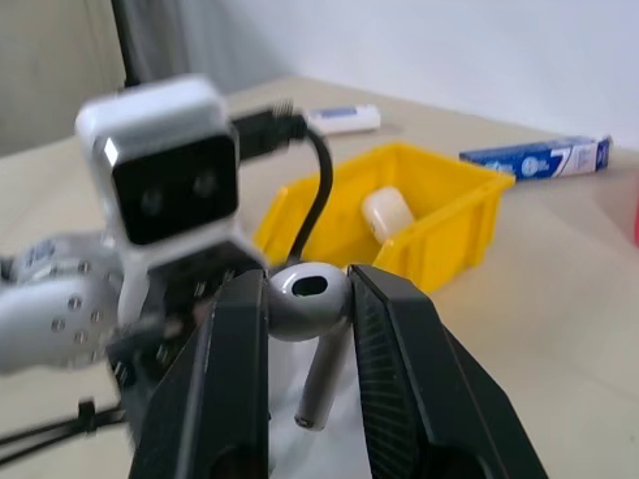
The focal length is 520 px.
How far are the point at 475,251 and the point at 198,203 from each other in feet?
1.050

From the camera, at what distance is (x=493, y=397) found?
0.065 meters

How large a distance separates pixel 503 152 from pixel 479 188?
203 mm

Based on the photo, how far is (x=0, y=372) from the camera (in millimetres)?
225

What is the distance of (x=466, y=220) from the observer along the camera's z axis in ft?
1.380

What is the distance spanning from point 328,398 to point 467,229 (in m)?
0.344

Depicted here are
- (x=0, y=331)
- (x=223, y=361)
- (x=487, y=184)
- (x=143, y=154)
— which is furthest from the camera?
(x=487, y=184)

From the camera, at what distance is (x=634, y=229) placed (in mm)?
507

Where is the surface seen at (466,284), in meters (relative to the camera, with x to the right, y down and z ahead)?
(0.126, 0.039, 0.447)

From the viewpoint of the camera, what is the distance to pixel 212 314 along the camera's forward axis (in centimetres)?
7.4

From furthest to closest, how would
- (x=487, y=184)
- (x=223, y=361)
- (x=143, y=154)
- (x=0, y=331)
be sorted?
(x=487, y=184) > (x=0, y=331) > (x=143, y=154) > (x=223, y=361)

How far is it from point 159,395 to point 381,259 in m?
0.305

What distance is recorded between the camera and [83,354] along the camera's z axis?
0.790 ft

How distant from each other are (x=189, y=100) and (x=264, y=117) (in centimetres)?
3.9

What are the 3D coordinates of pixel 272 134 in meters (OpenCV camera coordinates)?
(-0.019, -0.043, 0.208)

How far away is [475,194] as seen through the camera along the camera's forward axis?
41.8 cm

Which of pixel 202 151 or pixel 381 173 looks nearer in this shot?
pixel 202 151

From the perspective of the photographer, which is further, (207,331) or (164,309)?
(164,309)

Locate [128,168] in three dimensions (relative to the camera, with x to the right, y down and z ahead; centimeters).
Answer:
(-6.0, -2.2, 15.6)

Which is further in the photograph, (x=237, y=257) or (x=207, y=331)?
(x=237, y=257)

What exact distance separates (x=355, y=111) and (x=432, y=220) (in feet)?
1.336

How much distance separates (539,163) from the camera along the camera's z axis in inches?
23.90

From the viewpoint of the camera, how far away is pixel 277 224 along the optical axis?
17.02 inches
